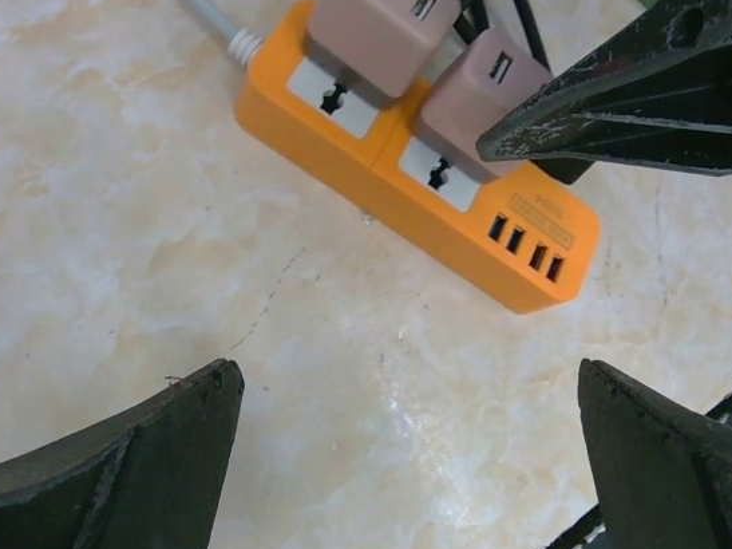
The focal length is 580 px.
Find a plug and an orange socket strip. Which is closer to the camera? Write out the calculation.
Plug: at (495, 75), depth ≈ 19.3 cm
Orange socket strip: at (510, 229), depth ≈ 23.7 cm
Compare the depths: 19.3 < 23.7
Answer: plug
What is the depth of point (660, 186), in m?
0.323
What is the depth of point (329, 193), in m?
0.241
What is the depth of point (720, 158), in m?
0.170
